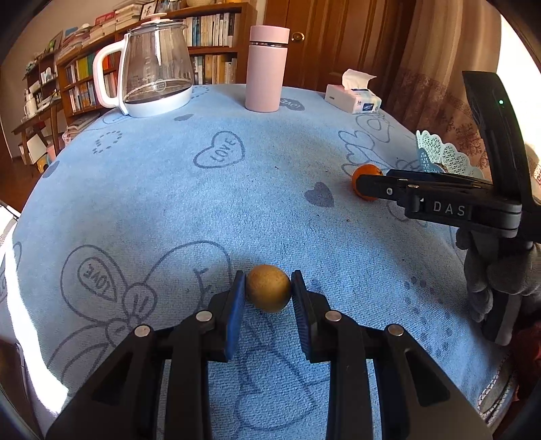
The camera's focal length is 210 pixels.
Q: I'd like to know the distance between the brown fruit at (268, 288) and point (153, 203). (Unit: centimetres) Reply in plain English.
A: The estimated distance from point (153, 203) to the brown fruit at (268, 288) is 13.0 cm.
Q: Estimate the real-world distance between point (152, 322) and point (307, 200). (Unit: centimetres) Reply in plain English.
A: Point (152, 322) and point (307, 200) are 16.5 cm apart.
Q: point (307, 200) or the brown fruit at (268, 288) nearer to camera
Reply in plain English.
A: Comparing how far point (307, 200) and the brown fruit at (268, 288) are from the camera, the nearer is the brown fruit at (268, 288).
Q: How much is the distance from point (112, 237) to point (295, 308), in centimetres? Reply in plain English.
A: From point (112, 237) to point (295, 308) it is 15.3 cm.
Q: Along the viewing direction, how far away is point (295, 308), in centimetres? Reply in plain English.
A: As far as I can tell, point (295, 308) is 10.3 cm from the camera.
